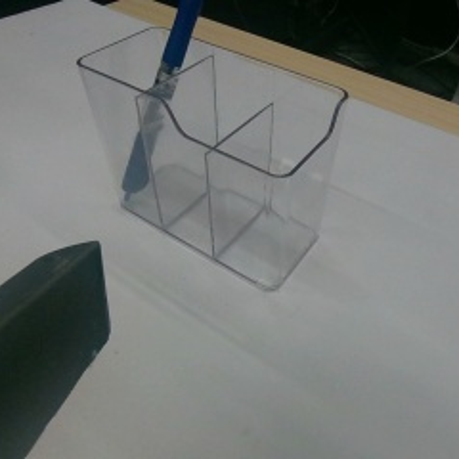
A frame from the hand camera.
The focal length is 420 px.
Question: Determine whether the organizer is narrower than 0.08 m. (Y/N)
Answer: N

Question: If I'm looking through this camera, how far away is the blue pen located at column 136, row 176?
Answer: ~0.240 m

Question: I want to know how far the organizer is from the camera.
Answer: ~0.251 m

